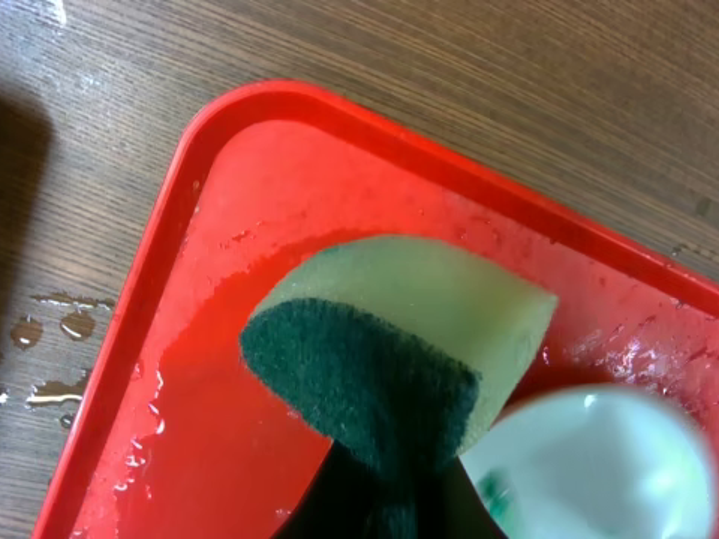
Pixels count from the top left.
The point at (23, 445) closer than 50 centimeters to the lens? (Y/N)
Y
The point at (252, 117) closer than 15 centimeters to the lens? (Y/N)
N
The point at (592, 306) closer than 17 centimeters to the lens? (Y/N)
N
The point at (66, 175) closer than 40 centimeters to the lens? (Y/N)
Y
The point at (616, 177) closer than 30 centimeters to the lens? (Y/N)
Y
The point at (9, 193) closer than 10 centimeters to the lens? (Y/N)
N
